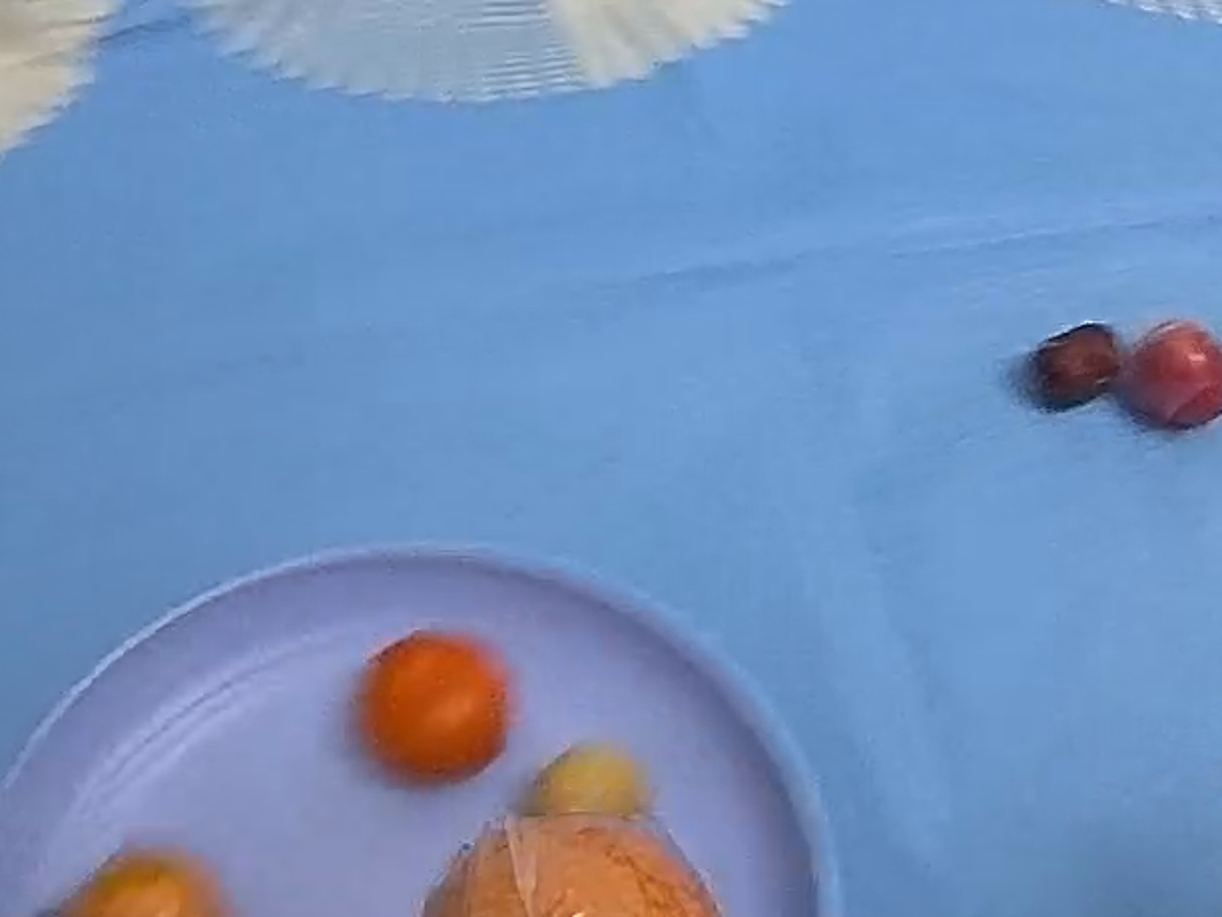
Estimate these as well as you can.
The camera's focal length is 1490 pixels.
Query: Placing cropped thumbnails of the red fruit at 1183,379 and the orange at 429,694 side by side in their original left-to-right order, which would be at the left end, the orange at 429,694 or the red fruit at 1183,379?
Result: the orange
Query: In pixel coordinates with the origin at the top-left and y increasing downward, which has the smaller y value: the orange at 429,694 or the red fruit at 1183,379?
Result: the red fruit
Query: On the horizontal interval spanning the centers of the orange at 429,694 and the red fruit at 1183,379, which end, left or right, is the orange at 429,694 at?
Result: left
